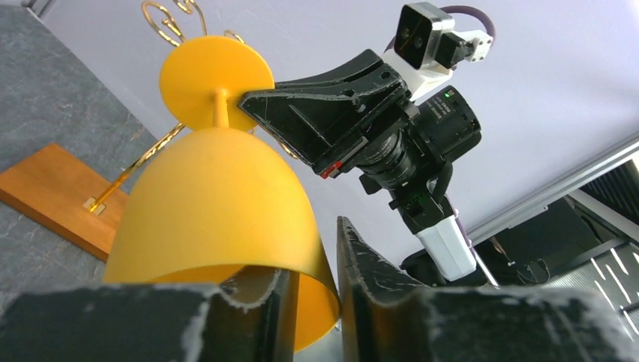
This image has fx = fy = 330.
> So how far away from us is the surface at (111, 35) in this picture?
around 71.0 cm
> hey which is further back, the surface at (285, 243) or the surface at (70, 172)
the surface at (70, 172)
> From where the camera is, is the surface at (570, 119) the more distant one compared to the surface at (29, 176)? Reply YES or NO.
YES
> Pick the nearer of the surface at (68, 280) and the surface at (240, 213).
the surface at (240, 213)
